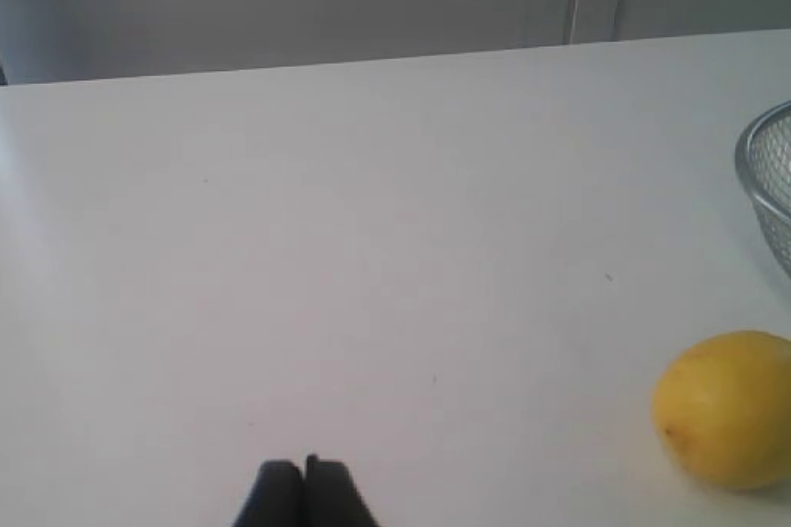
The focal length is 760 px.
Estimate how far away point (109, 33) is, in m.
0.911
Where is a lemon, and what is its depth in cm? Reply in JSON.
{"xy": [723, 394], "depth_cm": 26.9}
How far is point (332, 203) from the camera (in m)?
0.493
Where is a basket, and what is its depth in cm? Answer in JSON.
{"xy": [765, 141], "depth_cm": 38.0}
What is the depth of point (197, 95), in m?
0.678
